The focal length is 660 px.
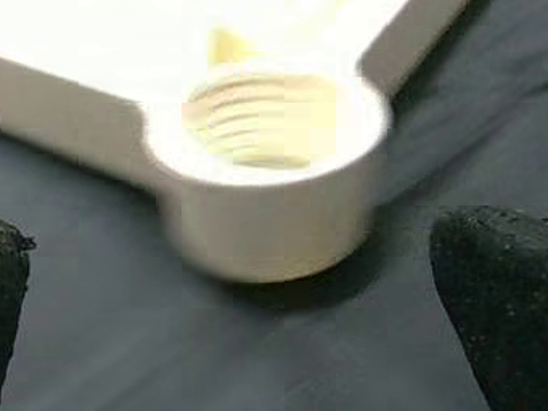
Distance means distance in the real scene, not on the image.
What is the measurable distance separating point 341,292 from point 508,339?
0.09 metres

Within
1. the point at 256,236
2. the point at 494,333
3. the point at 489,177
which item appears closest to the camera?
the point at 494,333

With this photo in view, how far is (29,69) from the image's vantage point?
214 millimetres

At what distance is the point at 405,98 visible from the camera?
0.24 meters

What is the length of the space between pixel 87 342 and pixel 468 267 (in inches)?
4.20

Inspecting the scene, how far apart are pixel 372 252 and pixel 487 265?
0.301ft

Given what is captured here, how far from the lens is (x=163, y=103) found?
17.6 cm

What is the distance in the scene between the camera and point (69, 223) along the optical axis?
201 millimetres

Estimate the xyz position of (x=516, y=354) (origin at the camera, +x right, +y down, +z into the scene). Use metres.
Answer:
(0.030, 0.018, 0.085)

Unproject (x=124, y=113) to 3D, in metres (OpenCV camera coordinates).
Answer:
(-0.046, -0.028, 0.195)

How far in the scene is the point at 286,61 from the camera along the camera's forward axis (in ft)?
0.59

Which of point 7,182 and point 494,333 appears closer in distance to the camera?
point 494,333

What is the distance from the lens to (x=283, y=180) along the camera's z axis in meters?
0.15

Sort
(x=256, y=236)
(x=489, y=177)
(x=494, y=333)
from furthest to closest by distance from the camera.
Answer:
(x=489, y=177) → (x=256, y=236) → (x=494, y=333)

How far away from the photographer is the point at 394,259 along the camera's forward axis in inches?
7.10

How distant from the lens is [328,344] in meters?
0.16

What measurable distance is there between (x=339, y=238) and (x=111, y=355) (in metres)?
0.07

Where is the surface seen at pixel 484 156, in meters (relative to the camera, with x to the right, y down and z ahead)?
(0.065, -0.015, 0.212)

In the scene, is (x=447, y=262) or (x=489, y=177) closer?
(x=447, y=262)

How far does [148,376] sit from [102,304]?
0.092ft

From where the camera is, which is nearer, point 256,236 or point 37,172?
point 256,236

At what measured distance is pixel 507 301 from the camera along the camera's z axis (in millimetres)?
87

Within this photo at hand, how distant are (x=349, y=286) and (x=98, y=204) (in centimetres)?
8.5
